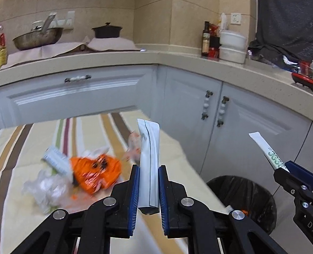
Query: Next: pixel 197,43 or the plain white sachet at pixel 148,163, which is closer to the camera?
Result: the plain white sachet at pixel 148,163
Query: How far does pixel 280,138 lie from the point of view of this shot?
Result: 0.390m
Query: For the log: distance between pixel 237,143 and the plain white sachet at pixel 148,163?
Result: 0.505m
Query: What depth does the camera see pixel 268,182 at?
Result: 0.439m
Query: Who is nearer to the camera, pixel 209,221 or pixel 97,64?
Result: pixel 209,221
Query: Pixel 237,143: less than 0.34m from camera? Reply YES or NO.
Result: NO
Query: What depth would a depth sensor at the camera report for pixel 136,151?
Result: 0.282m
